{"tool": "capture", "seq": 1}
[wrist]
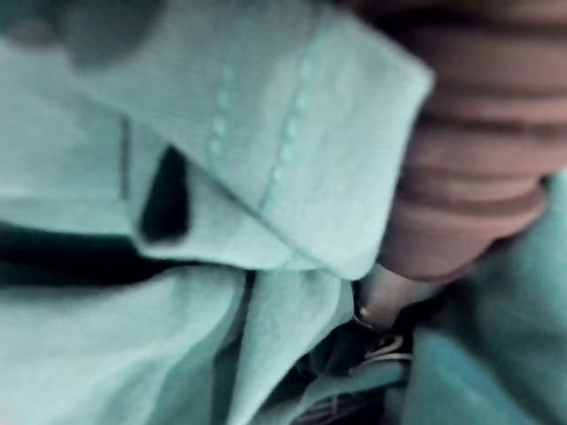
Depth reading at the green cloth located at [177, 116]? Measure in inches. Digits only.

1.7

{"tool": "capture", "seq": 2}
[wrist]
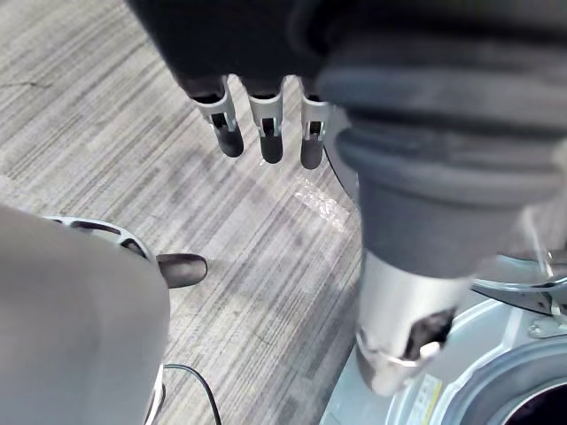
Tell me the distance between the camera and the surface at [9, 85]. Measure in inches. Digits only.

20.5

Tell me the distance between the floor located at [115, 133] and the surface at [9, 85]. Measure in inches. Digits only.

8.4

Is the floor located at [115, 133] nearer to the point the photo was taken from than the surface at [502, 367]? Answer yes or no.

No.

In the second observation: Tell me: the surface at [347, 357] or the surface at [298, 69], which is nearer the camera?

surface at [298, 69]

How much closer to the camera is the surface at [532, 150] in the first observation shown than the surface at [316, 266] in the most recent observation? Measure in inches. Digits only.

23.7

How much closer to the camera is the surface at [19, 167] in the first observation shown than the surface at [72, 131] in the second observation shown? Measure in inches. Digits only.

19.6

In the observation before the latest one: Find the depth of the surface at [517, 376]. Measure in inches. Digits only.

2.8

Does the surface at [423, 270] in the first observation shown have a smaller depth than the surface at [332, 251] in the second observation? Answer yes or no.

Yes.

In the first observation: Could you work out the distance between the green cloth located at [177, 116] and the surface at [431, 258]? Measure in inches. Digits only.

2.6

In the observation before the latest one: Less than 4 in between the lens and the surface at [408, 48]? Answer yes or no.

Yes.

